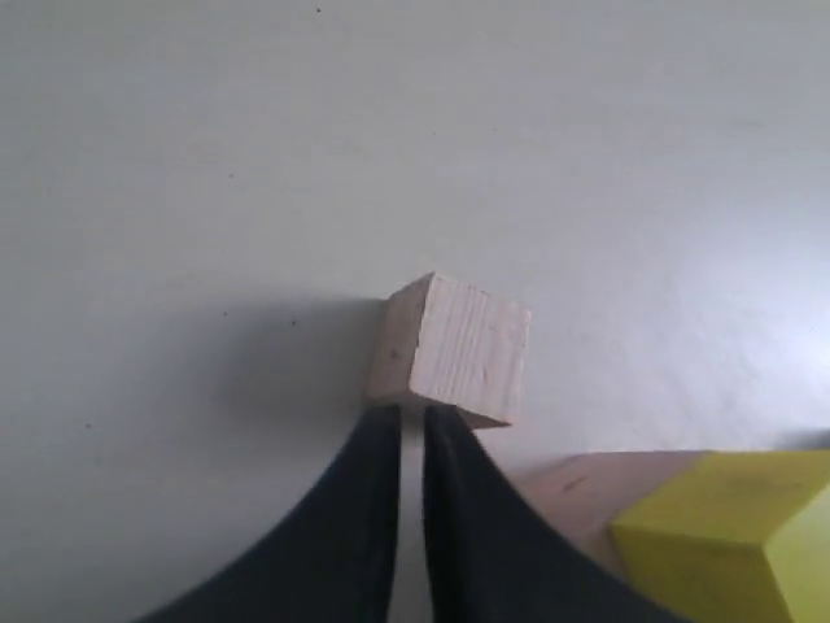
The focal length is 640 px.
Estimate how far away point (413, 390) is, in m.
0.24
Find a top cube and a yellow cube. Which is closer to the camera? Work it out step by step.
Top cube: at (450, 347), depth ≈ 25.3 cm
Yellow cube: at (728, 545), depth ≈ 17.8 cm
Comparison: 17.8 < 25.3
Closer: yellow cube
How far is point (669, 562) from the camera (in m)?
0.20
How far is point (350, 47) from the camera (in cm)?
33.3
